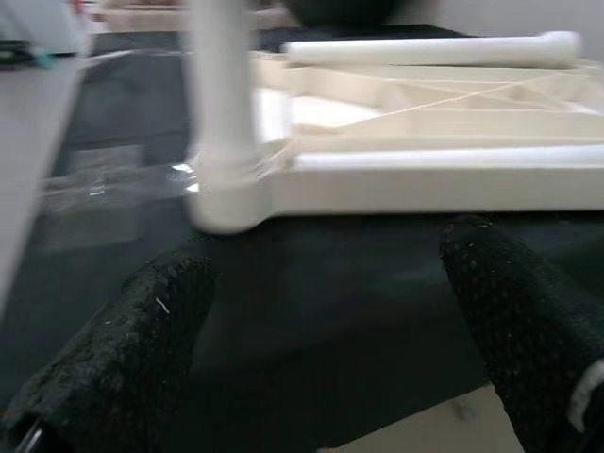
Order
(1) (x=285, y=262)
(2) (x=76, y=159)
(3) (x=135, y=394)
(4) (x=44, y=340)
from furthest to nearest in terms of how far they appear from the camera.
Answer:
1. (2) (x=76, y=159)
2. (1) (x=285, y=262)
3. (4) (x=44, y=340)
4. (3) (x=135, y=394)

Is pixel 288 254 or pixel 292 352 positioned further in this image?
pixel 288 254

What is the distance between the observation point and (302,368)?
203 mm

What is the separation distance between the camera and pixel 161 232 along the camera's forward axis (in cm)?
25.3

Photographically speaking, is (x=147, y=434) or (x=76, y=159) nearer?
(x=147, y=434)

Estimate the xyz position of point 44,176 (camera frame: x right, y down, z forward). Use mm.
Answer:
(-200, -39, 308)

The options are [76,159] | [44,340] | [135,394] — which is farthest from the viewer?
[76,159]

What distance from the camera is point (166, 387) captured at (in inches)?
2.86

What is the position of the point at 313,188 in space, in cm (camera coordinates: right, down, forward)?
(0.8, -2.4, 25.3)

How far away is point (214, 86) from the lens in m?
0.190

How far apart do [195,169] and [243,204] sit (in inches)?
1.31

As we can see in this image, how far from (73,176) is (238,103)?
186 mm

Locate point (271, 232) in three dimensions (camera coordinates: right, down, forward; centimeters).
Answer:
(-2.0, 0.4, 25.7)

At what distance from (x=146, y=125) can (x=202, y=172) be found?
0.214 meters

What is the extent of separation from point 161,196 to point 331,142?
0.425 feet

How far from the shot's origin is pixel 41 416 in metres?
0.052

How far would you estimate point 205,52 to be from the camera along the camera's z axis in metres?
0.183

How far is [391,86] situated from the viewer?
0.416m

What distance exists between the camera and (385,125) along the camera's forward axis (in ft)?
1.071

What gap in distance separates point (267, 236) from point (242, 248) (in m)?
0.020

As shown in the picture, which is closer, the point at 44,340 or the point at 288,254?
the point at 44,340

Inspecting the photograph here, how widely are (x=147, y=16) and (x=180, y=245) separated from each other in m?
1.024

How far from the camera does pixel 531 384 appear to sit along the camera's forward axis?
0.066 m
